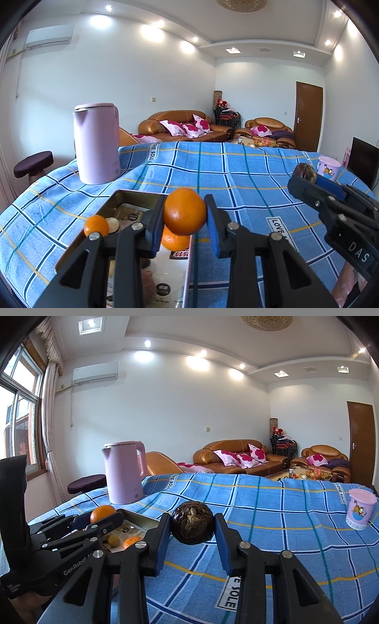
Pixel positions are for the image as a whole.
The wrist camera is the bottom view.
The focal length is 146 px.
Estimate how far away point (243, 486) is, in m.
0.429
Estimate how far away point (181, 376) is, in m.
2.283
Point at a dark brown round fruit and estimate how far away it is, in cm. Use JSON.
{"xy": [192, 525], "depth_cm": 10.3}
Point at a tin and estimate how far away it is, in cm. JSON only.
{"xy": [140, 521], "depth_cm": 31.4}
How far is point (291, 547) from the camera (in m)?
0.205
